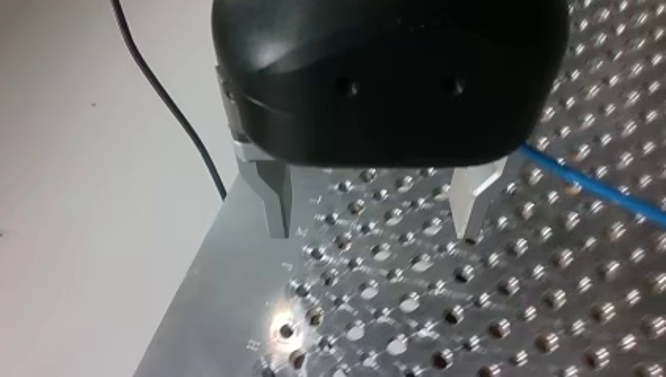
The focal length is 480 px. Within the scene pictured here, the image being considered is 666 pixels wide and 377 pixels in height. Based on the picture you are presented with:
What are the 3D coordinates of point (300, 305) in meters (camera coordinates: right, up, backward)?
(-0.018, -0.049, -0.230)

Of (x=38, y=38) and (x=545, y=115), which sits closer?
(x=545, y=115)

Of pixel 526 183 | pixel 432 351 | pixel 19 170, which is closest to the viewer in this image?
pixel 432 351

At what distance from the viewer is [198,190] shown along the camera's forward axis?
3.627 ft

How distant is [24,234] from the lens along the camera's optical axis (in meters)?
1.11

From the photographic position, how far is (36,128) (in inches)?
50.12

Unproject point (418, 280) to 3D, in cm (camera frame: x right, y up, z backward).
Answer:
(3.8, -3.7, -22.8)

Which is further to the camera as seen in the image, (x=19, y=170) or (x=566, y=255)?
(x=19, y=170)

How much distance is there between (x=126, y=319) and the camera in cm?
99.1

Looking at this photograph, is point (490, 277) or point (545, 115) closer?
point (490, 277)

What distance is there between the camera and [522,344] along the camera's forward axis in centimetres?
21.0

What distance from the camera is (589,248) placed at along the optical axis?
0.22 metres

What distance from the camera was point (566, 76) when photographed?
0.27 meters

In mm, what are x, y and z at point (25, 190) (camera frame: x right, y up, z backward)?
(-768, 31, -1177)

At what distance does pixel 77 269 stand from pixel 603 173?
3.589ft

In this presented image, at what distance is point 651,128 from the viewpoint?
0.24 meters

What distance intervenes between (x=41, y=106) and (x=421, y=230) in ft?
4.58

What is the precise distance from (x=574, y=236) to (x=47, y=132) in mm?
1368

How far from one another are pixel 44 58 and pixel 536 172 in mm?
1556

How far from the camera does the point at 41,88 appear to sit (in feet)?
4.40

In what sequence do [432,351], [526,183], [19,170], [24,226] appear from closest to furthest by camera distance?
[432,351] < [526,183] < [24,226] < [19,170]

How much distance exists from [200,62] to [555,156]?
1.18m

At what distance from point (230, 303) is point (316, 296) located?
1.69 inches
